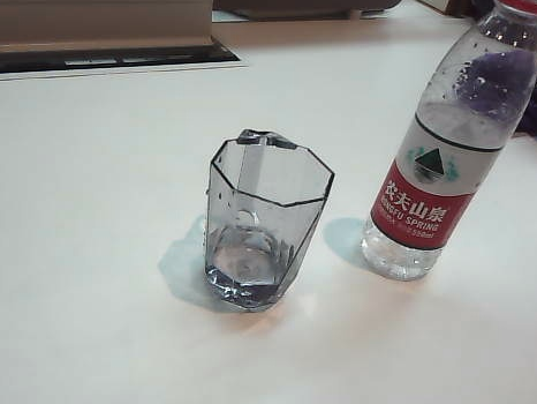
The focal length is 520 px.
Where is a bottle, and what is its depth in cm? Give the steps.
Location: (452, 144)
Edge pixels: (419, 99), (505, 146)
Span in the image = √((505 - 419)² + (146 - 99)²) = 98 px
Real span ≈ 6.5 cm
Distance from the camera = focal length × real span / span in the image = 520 × 6.5 / 98 = 34.5 cm
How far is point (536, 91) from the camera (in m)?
0.677
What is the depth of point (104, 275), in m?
0.387
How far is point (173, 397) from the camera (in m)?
0.319
